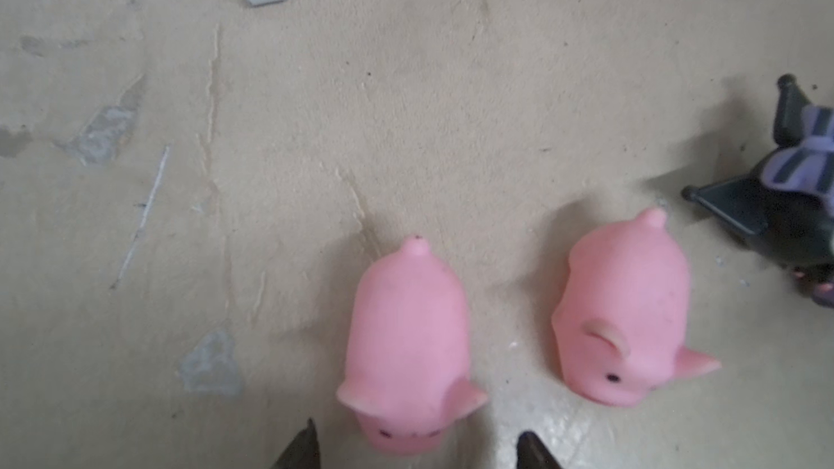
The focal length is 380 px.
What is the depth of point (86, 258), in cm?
10.4
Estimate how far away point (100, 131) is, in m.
0.11
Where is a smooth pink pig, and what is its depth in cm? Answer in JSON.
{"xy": [405, 339], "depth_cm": 8.6}
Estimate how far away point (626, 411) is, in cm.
11.4
